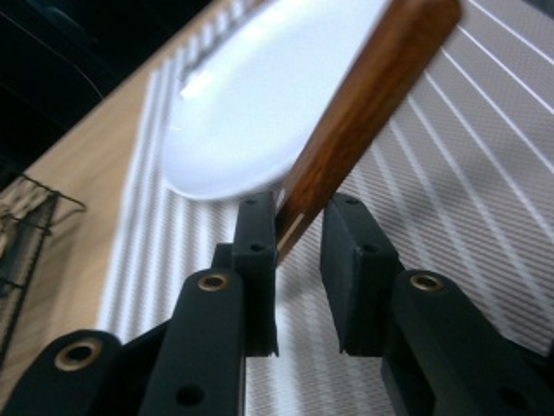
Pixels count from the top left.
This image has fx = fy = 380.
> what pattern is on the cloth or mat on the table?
light stripes on grey
> Calculate the distance from the spot at pixel (x=302, y=78) to the point at (x=6, y=260). (Unit: mm) A rough figure will do.
346mm.
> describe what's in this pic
A black two-fingered gripper is at a brown wooden stick-like object, with a white plate behind it on a striped grey mat and a wire basket off to the left.
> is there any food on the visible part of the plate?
No, the visible part of the plate is empty.
